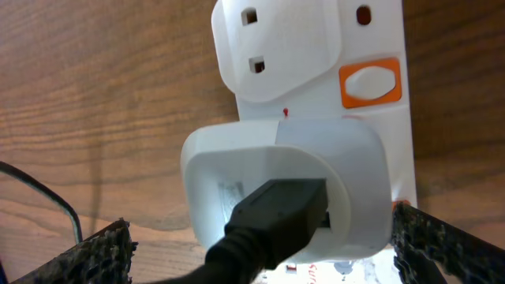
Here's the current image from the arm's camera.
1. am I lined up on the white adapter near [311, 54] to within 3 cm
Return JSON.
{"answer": false}
